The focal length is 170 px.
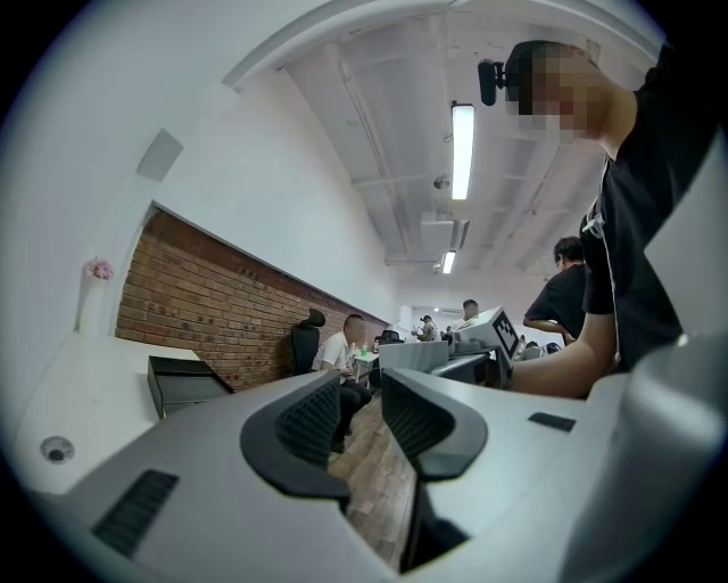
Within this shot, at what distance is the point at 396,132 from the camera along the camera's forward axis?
1563 millimetres

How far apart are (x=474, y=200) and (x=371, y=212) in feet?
5.809

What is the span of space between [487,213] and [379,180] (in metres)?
2.107

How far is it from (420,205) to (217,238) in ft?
9.240

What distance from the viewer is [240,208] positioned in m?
0.896

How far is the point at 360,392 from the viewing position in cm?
138.1

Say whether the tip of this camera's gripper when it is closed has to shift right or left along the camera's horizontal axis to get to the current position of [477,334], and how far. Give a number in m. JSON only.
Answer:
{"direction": "right", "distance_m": 0.131}

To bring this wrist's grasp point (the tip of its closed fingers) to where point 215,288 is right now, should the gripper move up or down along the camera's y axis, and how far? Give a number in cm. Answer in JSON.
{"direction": "up", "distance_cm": 6.4}

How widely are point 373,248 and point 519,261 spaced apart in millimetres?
4176

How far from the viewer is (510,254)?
3581 mm

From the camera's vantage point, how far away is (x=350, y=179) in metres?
2.160

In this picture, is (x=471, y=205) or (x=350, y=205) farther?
(x=471, y=205)

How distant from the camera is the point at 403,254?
4079 millimetres

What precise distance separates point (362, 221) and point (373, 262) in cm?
86.5

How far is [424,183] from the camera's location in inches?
87.01

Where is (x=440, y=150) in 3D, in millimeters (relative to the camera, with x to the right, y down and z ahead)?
(951, -1726, 1674)

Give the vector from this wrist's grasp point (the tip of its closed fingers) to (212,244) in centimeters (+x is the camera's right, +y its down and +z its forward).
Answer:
(-96.1, -34.4, 74.4)

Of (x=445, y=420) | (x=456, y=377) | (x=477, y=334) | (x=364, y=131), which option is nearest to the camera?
(x=445, y=420)

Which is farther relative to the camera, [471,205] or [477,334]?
[471,205]

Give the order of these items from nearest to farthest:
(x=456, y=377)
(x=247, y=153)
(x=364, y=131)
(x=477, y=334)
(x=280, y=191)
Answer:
(x=456, y=377) → (x=477, y=334) → (x=247, y=153) → (x=280, y=191) → (x=364, y=131)

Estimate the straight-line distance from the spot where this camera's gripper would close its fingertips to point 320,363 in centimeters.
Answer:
135.7

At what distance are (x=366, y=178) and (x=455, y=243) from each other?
1805 millimetres

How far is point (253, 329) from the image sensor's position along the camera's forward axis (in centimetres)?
118.7

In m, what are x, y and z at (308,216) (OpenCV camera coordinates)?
(-0.520, -0.695, 1.511)

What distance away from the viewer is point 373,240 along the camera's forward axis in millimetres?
3159

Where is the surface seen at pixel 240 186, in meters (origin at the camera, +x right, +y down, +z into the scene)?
(-0.785, -0.665, 0.857)

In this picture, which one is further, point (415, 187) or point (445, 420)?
point (415, 187)
